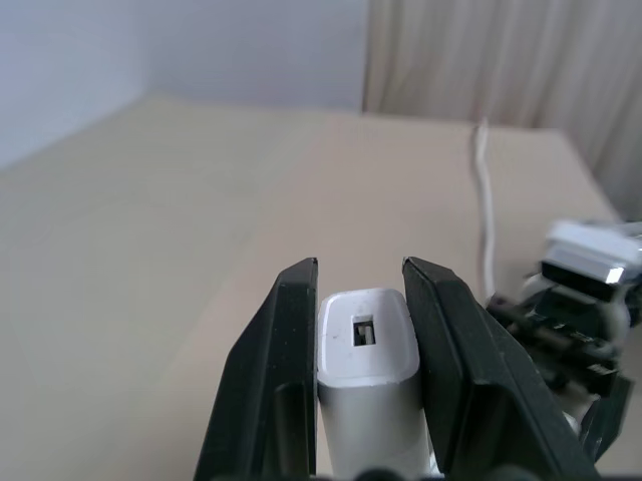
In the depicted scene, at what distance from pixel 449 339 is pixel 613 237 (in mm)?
211

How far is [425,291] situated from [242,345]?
3.8 centimetres

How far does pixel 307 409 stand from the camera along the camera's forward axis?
0.063 meters

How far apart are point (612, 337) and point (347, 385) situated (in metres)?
0.236

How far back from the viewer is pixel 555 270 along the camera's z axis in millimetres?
231

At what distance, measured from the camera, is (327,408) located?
7.8cm

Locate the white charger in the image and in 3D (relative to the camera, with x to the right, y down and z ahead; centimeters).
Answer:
(367, 352), at (0.9, 2.2, 7.9)

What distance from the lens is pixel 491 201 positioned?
509 mm

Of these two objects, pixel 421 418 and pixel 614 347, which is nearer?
pixel 421 418

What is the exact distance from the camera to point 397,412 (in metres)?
0.077

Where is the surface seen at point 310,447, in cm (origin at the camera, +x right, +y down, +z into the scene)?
(-0.2, 3.5, 6.7)

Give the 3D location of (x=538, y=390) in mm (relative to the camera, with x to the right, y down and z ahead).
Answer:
(34, 23, 61)

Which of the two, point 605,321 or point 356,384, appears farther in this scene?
point 605,321

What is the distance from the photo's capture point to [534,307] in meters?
0.252

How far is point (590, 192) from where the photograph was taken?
0.533m

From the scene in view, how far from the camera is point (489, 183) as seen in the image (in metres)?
0.550

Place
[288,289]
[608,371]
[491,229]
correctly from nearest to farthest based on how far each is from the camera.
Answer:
[288,289], [608,371], [491,229]

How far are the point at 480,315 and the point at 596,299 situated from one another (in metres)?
0.218
